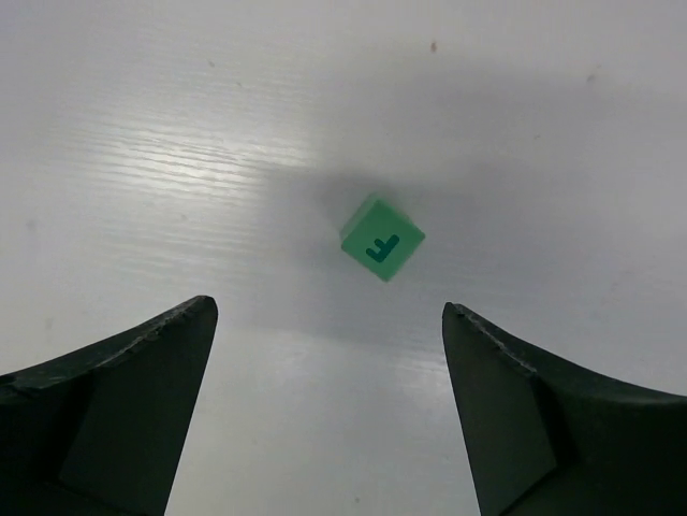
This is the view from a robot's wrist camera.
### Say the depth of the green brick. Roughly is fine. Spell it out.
Twenty centimetres.

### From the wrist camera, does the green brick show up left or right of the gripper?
Right.

